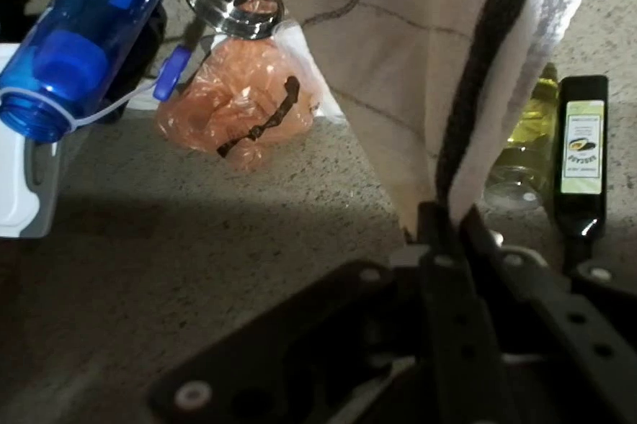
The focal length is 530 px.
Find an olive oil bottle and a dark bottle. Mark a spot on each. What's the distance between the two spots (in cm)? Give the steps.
Olive oil bottle: at (520, 172), depth ≈ 60.3 cm
Dark bottle: at (581, 148), depth ≈ 61.6 cm
Offset in the image plane ≈ 8.0 cm
Depth offset = 61.6 − 60.3 = 1.3 cm
Distance = √(offset in the image plane² + depth offset²) = √(8.0² + 1.3²) = 8.1 cm
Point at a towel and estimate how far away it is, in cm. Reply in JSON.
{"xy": [443, 11], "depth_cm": 15.4}
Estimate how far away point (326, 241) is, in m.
0.736
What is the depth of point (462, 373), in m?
0.082
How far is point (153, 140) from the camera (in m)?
0.981
